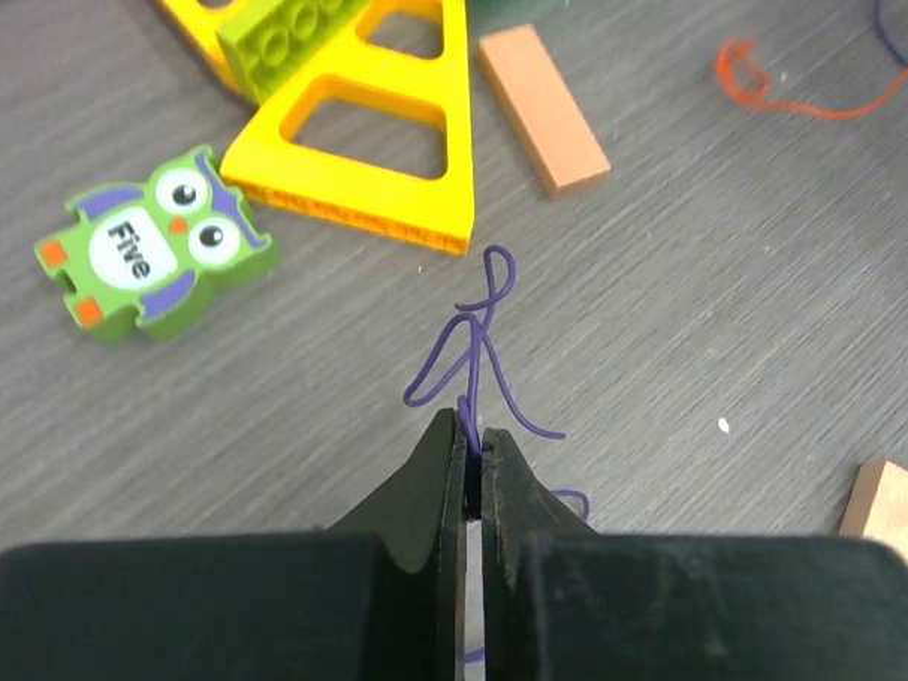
I'm about to grab the owl block. How wide is it? Tell me briefly.

The physical width of the owl block comes out to 6.8 cm.

Straight-line distance, the owl block at (165,243) to the green brick at (275,33)? Tell me briefly.

distance from the owl block at (165,243) to the green brick at (275,33) is roughly 8.6 cm

